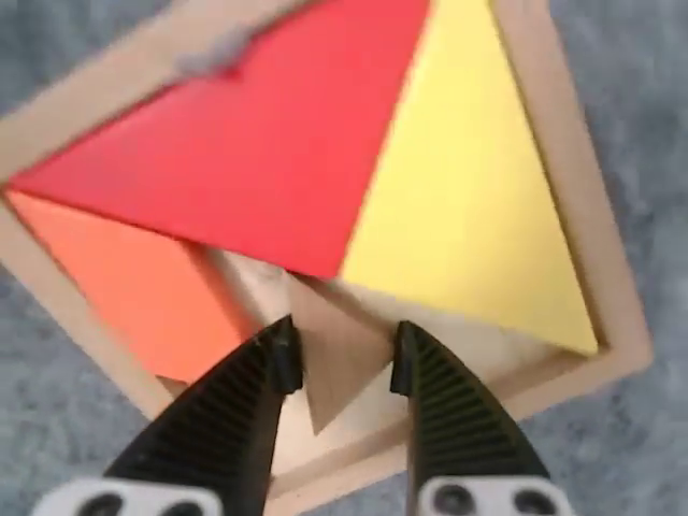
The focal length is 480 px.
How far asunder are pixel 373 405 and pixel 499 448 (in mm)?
54

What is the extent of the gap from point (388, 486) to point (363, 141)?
103 mm

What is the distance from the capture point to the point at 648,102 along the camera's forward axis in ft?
0.346

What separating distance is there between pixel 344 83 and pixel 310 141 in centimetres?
1.3

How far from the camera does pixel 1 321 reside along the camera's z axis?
0.118 meters

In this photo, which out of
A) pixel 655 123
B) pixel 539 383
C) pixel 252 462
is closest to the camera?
pixel 252 462

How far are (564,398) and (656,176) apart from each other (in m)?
0.060

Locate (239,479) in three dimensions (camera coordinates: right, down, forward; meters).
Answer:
(-0.019, 0.036, 0.080)

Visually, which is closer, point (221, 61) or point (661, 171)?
point (221, 61)

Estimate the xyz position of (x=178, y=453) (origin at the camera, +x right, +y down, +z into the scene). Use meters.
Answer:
(-0.030, 0.033, 0.082)

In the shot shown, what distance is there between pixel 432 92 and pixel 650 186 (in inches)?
2.26

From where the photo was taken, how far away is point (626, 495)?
152mm

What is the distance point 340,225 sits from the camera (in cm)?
10.6

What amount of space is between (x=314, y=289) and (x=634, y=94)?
0.272ft

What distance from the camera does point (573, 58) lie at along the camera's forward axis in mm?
101

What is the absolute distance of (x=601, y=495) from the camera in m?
0.152

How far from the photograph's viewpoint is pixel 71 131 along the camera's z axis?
9.5 cm

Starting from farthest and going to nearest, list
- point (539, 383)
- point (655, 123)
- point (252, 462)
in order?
point (539, 383) > point (655, 123) > point (252, 462)

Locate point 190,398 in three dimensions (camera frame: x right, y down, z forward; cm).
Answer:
(-3.1, 2.7, 9.3)

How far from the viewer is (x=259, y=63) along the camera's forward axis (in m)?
0.091

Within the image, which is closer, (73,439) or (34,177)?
(34,177)

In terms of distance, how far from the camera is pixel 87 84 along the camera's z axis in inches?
3.59

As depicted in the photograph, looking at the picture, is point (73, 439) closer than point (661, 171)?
No
